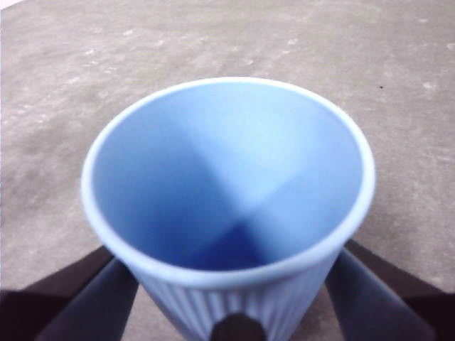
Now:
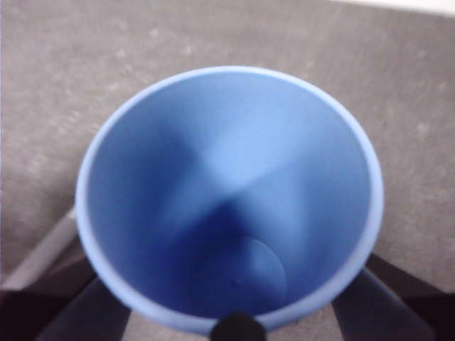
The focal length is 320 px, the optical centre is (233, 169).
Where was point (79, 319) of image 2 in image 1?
on the gripper
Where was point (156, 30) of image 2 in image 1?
[130, 31]
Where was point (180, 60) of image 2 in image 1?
[149, 51]
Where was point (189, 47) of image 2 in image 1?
[162, 40]
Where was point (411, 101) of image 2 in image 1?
[413, 63]
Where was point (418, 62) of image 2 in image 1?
[418, 28]
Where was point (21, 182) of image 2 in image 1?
out of view
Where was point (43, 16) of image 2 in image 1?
[23, 32]
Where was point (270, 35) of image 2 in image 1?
[249, 23]
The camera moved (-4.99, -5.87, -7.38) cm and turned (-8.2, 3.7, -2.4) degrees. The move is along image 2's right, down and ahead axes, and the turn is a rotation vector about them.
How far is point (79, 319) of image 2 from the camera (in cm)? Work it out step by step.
Match in image 1: it moves with the camera, so can't triangulate
Estimated depth ≈ 8.1 cm
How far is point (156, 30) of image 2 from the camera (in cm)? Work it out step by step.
Match in image 1: (130, 31)
Lens distortion: small
Corrected for the turn = (130, 31) rotated by (8.2, -3.7, 2.4) degrees = (105, -37)
Shift in y = -37 - 30 = -67 px
Pixels from centre = -37 - 169 = -206 px
Depth = (focal length * move down - pixels from centre * move ahead) / shift = (320 * (-5.87) - (-206) * (-7.38)) / (-67) = (-1878.4 - 1520.28) / (-67) = -3398.68 / (-67) = 50.7 cm
